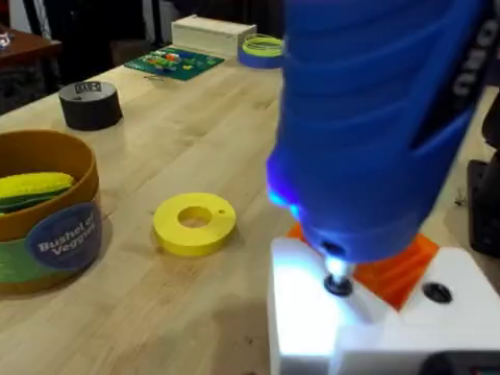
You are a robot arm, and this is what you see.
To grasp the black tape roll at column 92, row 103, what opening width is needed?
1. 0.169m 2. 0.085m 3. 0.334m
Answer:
2.
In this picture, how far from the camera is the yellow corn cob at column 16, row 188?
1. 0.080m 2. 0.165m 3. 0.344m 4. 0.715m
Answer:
3.
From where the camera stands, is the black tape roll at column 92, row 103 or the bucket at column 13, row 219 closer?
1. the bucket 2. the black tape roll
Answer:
1.
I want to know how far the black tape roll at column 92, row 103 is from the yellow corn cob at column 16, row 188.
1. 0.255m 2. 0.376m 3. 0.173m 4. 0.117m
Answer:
1.
